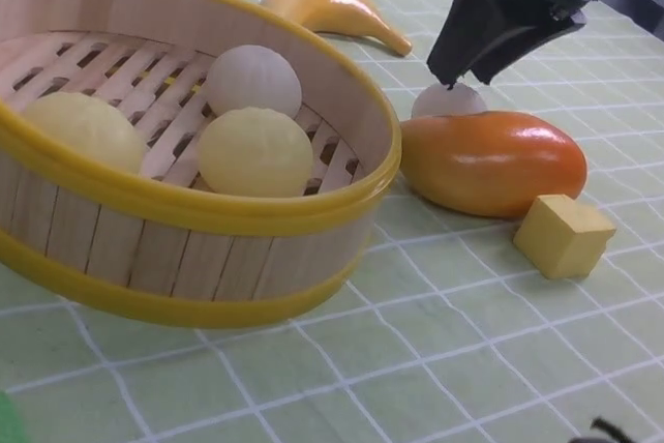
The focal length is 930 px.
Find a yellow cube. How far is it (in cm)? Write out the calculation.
Pixel: (562, 236)
Opposite edges: (526, 216), (598, 259)
Span in pixels = sqrt((598 - 526)^2 + (259 - 216)^2) = 84 px
Physical span: about 4.7 cm
Distance from the camera = focal length * physical span / span in pixels = 930 * 4.7 / 84 = 52.0 cm
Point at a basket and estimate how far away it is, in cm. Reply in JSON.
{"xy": [172, 254], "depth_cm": 38.1}
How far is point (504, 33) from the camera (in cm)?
54.9
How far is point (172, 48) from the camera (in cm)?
54.7
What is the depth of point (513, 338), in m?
0.473
